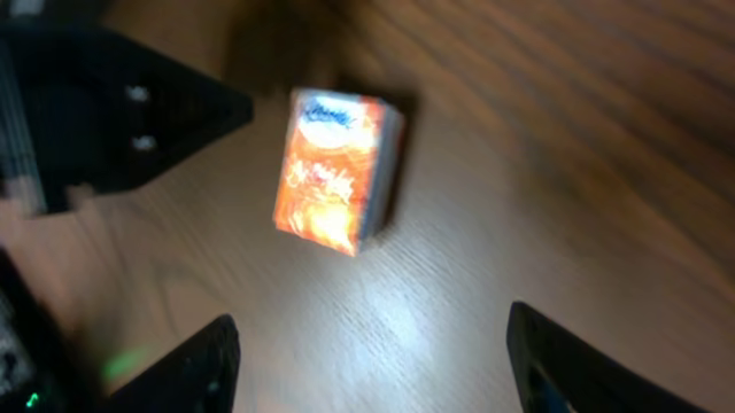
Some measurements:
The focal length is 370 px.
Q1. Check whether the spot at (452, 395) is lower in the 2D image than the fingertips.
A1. Yes

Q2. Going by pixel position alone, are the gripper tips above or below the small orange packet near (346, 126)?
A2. Below

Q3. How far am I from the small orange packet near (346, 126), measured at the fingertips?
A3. Roughly 10.3 cm

